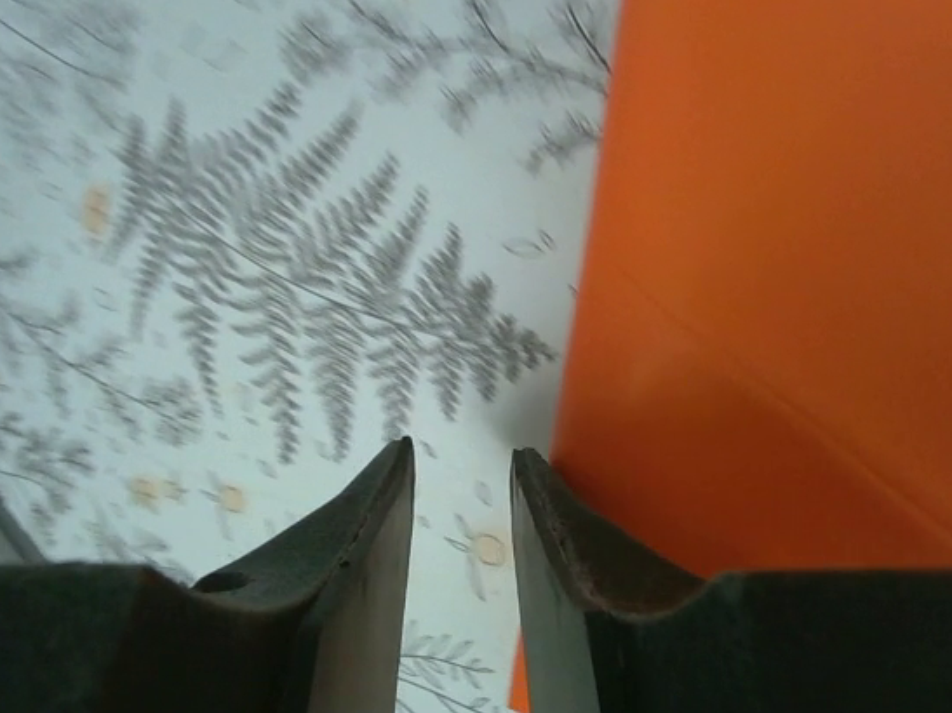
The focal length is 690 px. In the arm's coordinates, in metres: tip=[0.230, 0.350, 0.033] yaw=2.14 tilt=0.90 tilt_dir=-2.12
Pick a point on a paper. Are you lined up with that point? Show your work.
Paper: at (778, 219)
Going straight down, the gripper lands at: (501, 445)
Error right in the image ≈ 0.061 m
Error up in the image ≈ 0.050 m
Image right, in the arm's axes = (cos(yaw), sin(yaw)) = (cos(2.14), sin(2.14)) = (-0.539, 0.842)
Image up, in the arm's axes = (-sin(yaw), cos(yaw)) = (-0.842, -0.539)
Move = error right · image right + error up · image up = 0.061 · (-0.539, 0.842) + 0.050 · (-0.842, -0.539) = (-0.075, 0.024) m
Goal = tip + move = (0.230, 0.350) + (-0.075, 0.024) = (0.155, 0.374) m
Length of the move = √((-0.075)² + 0.024²) = 0.079 m
Lined up (within 0.02 m)? 0.079 ≥ 0.02, so no
